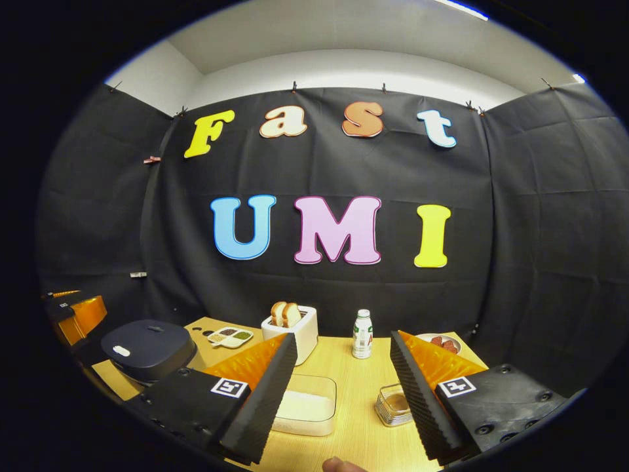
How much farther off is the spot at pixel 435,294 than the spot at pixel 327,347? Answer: The extra depth of the spot at pixel 435,294 over the spot at pixel 327,347 is 6.0 in.
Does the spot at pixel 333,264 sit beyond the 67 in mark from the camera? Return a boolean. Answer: false
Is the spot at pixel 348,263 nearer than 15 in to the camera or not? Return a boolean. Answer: false
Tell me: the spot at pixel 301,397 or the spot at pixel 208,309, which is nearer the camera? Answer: Of the spot at pixel 301,397 and the spot at pixel 208,309, the lower depth value goes to the spot at pixel 301,397.
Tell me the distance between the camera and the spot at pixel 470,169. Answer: In this image, the depth of the spot at pixel 470,169 is roughly 33.7 in.
